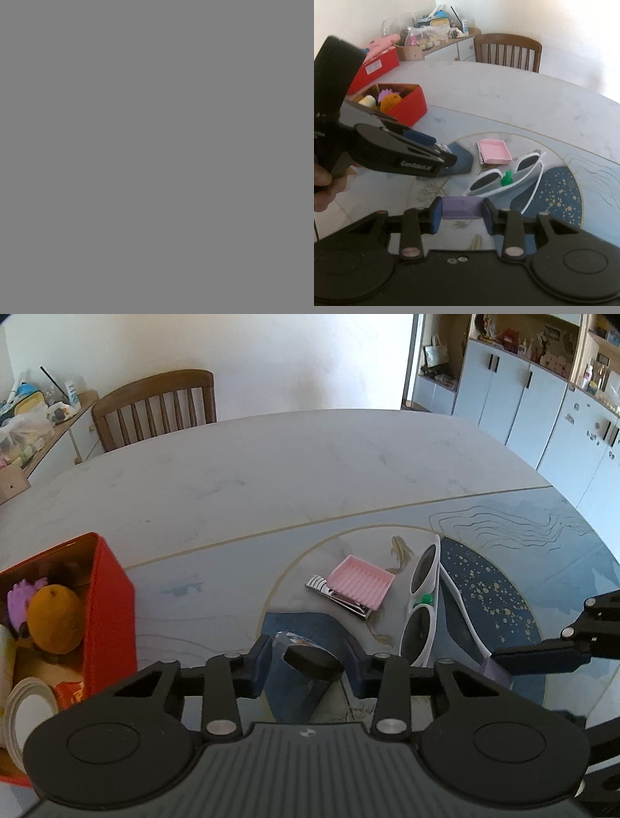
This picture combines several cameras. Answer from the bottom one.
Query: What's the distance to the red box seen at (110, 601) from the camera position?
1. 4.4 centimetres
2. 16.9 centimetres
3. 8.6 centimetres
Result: 2
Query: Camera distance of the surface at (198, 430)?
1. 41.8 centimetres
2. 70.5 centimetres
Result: 1
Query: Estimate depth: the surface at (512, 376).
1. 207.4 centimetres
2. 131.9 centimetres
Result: 2
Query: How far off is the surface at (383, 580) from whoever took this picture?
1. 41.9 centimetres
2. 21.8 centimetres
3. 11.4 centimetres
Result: 2
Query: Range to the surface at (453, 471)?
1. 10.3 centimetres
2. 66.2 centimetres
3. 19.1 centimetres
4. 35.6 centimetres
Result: 4
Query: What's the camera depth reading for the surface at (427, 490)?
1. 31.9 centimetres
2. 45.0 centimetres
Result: 1
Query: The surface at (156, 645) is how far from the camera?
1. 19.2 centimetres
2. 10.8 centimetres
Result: 1
